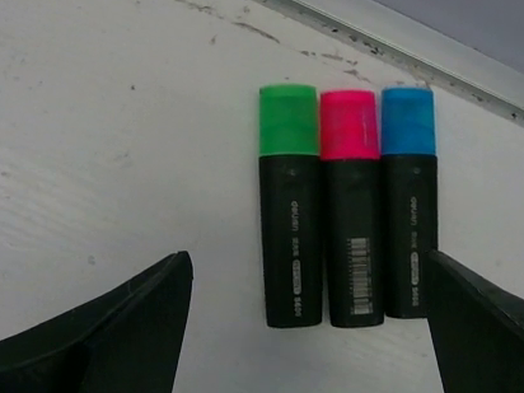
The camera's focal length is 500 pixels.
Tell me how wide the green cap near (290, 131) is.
25 millimetres
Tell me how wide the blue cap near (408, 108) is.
24 millimetres
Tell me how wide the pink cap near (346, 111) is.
25 millimetres
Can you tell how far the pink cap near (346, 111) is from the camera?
225 millimetres
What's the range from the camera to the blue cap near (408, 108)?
232 millimetres
